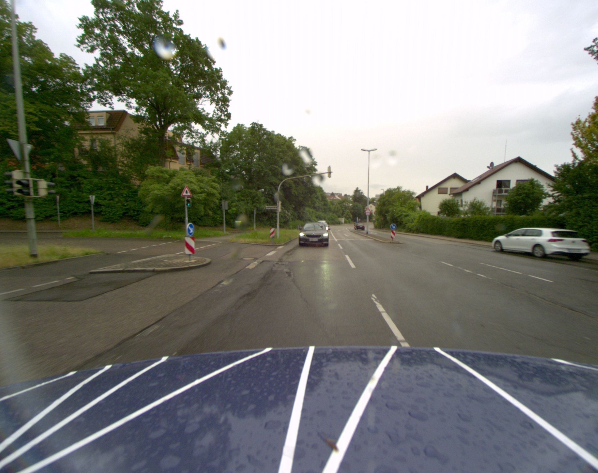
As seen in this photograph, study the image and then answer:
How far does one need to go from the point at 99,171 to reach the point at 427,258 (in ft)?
123

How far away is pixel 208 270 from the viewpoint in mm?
8701

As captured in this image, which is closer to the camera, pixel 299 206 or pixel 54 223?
pixel 54 223

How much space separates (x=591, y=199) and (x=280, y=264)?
55.4 ft

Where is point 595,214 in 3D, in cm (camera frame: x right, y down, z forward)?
(1575, -114, 1198)

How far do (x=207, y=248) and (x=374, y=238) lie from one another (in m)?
14.2

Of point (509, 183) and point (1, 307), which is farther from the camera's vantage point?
point (509, 183)

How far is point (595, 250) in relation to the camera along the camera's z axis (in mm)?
9235

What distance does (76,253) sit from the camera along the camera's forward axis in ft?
35.3

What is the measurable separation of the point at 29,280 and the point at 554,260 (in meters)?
18.8

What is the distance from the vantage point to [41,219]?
2193 centimetres

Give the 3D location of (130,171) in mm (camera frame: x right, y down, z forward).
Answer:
(-18762, -7330, 28066)

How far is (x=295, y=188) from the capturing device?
4228 cm

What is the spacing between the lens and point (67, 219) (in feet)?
75.8

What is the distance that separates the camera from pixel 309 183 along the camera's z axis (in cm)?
4749

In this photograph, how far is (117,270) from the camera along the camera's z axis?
7.94 metres

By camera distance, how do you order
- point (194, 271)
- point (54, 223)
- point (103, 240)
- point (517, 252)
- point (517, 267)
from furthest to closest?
point (54, 223) > point (103, 240) > point (517, 252) > point (517, 267) > point (194, 271)

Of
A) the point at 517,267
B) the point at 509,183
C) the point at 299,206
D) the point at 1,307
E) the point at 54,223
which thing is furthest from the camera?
the point at 299,206

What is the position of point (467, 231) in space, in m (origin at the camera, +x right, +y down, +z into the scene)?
(16.99, -0.47, 23.61)

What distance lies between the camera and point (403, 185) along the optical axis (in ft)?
178

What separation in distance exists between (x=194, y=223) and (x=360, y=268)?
26.4 metres

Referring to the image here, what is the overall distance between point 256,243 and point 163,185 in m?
8.94

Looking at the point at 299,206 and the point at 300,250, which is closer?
the point at 300,250
